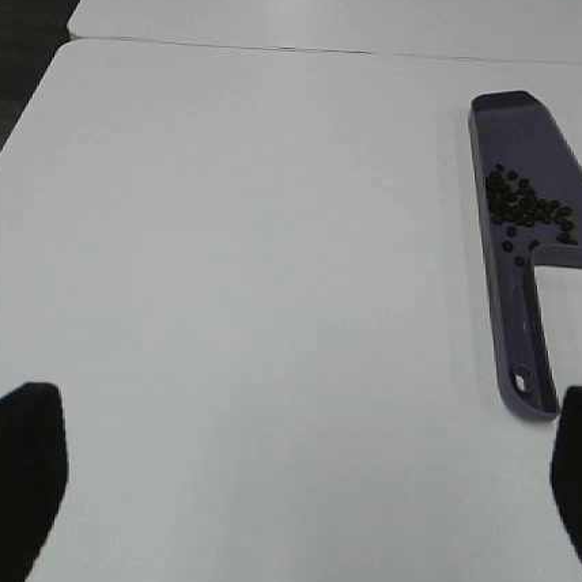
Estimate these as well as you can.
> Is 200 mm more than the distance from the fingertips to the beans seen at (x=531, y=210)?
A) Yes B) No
B
